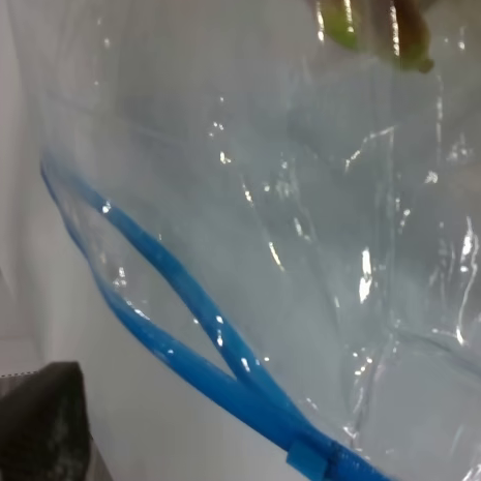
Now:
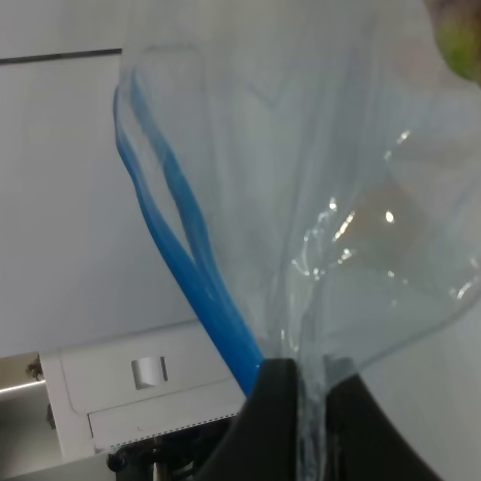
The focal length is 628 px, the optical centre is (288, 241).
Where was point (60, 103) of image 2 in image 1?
out of view
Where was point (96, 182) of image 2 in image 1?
out of view
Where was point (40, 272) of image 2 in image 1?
out of view
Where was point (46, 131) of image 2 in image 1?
out of view
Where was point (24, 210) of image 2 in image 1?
out of view
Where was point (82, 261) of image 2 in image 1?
out of view
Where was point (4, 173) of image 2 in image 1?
out of view
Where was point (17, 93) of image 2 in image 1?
out of view
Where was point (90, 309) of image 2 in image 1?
out of view
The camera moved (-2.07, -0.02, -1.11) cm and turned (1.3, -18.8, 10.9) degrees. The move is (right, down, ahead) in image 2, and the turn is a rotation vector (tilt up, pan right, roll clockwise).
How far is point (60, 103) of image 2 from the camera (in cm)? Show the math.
Match in image 1: out of view, so can't triangulate
Depth by eye ≈ 64.1 cm
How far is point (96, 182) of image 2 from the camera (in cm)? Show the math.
Match in image 1: out of view, so can't triangulate
Depth by eye ≈ 69.3 cm
